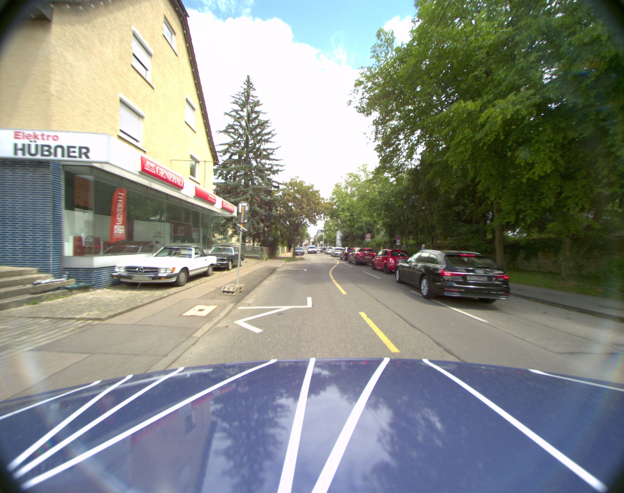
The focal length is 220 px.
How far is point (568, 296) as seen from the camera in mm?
7404

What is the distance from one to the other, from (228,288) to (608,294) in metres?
12.8

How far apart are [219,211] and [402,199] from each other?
17523mm

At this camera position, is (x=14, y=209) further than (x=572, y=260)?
No

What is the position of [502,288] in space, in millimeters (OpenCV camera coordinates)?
(4392, 916, 5080)

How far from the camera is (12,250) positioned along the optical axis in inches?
221

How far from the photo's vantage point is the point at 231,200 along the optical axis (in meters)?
21.2

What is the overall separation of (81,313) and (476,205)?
20.2 meters

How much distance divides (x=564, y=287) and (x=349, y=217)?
38184 millimetres

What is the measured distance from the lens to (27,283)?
530 centimetres

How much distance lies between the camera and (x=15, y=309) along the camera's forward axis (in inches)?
174

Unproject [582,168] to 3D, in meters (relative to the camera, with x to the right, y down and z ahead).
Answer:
(11.72, -3.47, 9.53)

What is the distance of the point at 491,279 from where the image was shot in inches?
195

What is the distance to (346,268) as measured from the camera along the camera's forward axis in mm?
16455

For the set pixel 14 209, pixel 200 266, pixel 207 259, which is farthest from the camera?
pixel 207 259

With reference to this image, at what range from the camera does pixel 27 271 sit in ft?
18.5

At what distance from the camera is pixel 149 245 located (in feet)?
29.3

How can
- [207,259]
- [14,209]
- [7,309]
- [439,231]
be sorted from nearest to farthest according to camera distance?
[7,309] < [14,209] < [207,259] < [439,231]

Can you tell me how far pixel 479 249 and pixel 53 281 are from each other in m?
19.6

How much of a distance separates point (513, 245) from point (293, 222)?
18.3m

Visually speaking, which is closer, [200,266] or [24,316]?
[24,316]

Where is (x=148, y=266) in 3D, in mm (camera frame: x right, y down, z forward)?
(-5039, 530, 6687)
